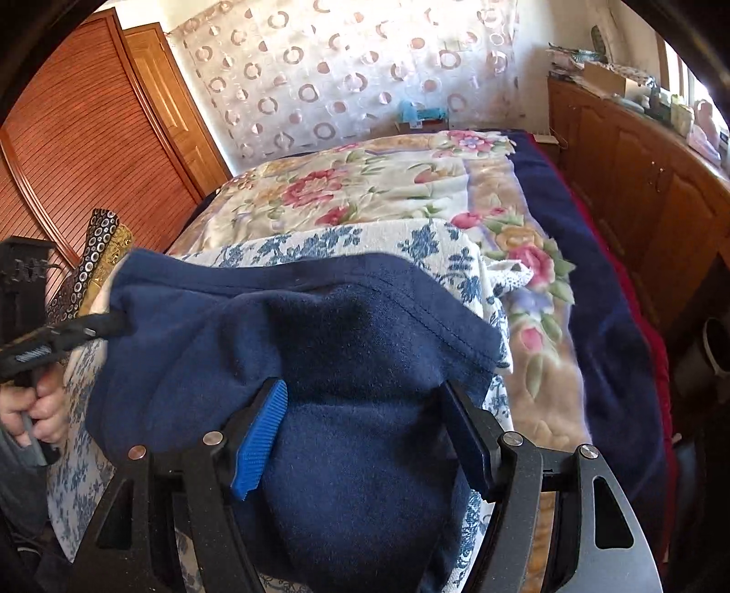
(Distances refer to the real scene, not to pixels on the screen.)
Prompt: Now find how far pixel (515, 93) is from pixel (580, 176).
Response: About 75.1 centimetres apart.

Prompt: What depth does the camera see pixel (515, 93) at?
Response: 121.9 centimetres.

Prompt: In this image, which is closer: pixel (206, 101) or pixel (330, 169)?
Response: Pixel (330, 169), I think.

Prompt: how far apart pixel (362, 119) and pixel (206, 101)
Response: Somewhere around 123.0 centimetres.

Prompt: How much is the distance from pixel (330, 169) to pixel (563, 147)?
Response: Somewhere around 129.4 centimetres.

